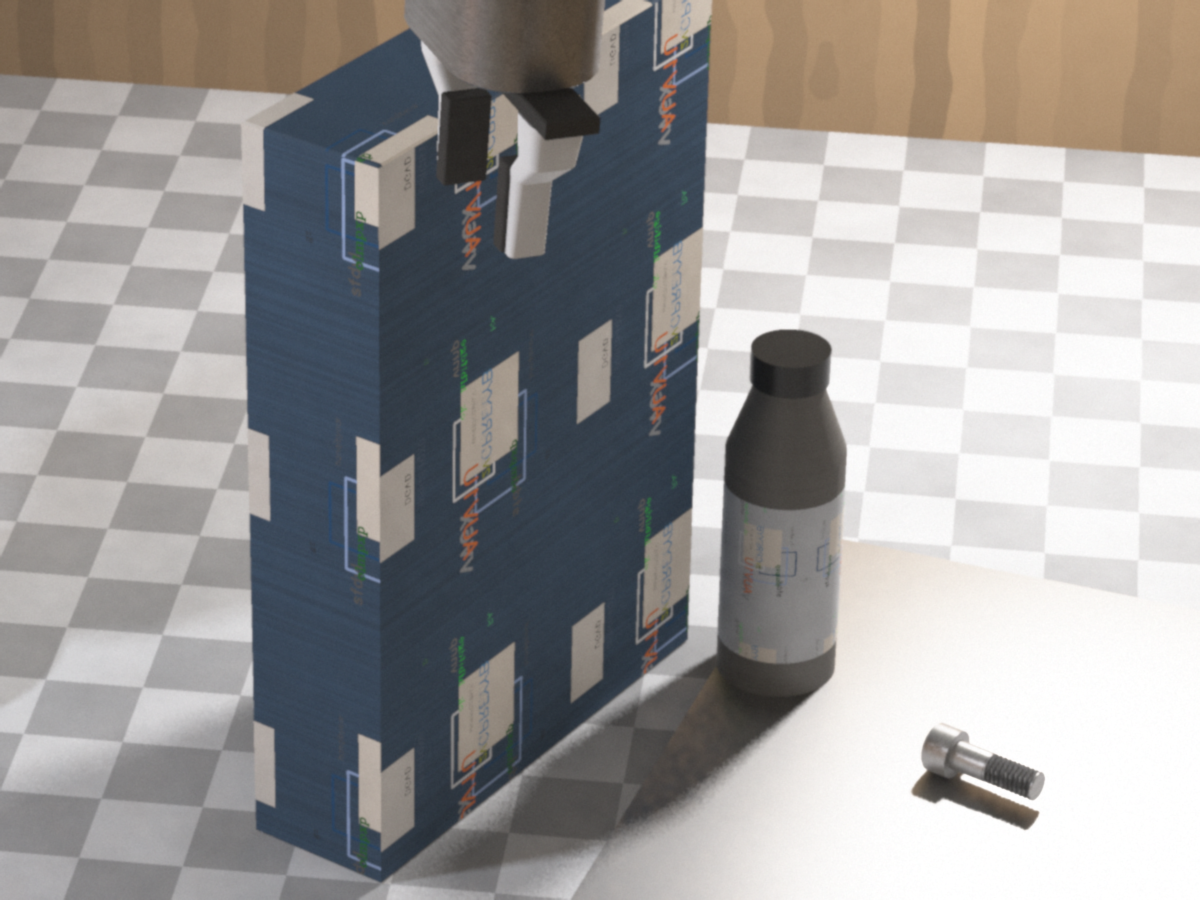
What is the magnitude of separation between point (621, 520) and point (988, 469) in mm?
249

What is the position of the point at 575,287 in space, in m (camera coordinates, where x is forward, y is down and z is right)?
(1.552, -0.057, -0.009)

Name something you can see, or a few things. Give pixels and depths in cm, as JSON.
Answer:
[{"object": "bolt", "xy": [977, 762], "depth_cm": 161.3}, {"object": "bottle", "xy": [782, 522], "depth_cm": 163.3}]

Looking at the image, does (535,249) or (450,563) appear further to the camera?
(450,563)

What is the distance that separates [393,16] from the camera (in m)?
2.097

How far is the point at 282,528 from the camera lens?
1.517 metres

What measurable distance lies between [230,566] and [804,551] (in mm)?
247

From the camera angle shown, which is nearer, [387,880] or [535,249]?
[535,249]

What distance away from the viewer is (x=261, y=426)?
150.2 centimetres

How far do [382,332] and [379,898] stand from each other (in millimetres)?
222

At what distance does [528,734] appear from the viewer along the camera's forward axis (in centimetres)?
162.1

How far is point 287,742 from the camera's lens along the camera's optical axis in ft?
5.120

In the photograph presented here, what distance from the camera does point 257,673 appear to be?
1555mm

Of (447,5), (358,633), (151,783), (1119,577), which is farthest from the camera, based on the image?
(1119,577)

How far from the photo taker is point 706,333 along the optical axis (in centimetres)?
192.4

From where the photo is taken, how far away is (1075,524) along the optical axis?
1.790 m

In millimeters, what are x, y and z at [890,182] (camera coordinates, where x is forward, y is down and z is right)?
(2056, -125, 136)

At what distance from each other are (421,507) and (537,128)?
10.14 inches
